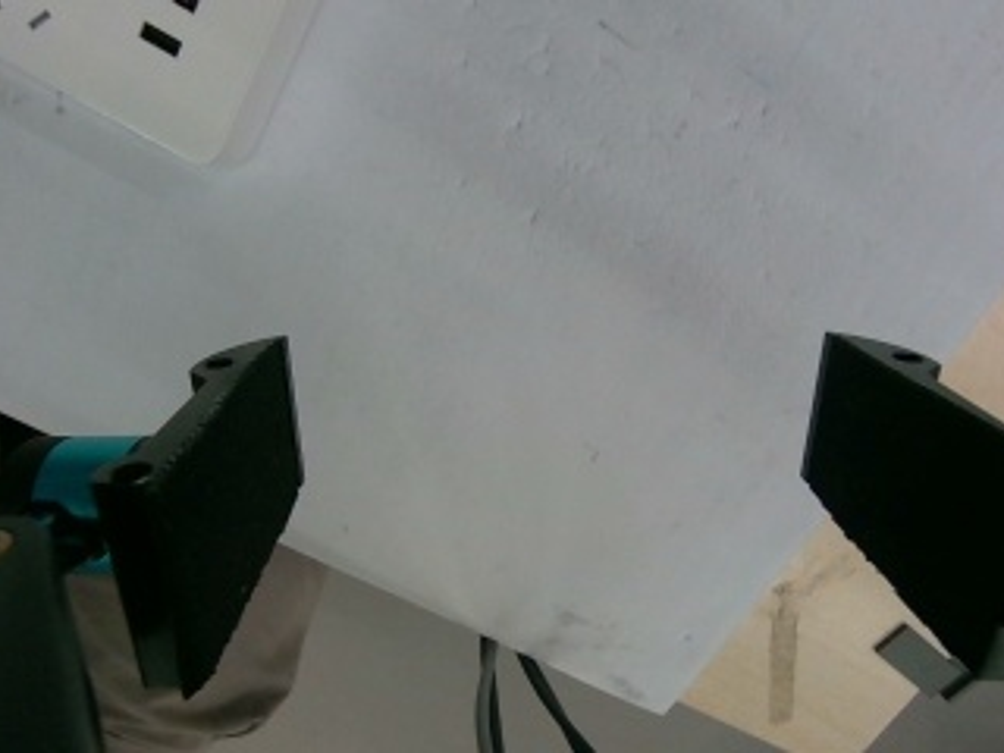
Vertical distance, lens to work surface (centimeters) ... 25.7
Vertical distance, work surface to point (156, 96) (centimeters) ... 2.9
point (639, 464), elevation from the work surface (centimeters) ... 0.0
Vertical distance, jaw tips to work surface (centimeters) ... 15.2
